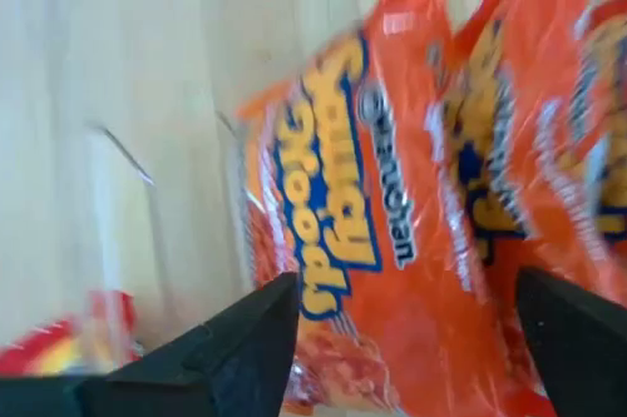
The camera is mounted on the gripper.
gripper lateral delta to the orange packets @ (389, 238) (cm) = left by 0.3
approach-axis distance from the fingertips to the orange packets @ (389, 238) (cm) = 0.7
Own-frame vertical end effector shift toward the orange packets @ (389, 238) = up
